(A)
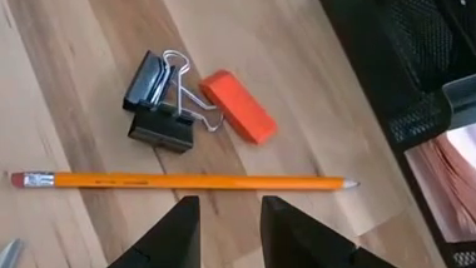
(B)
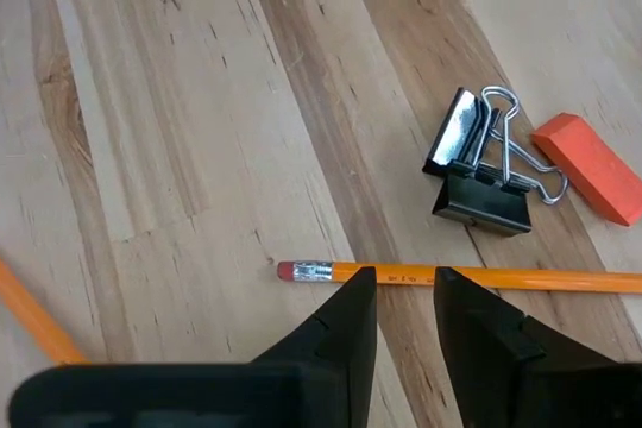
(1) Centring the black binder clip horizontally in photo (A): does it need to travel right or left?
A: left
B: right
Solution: B
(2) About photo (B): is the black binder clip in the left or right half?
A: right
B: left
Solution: A
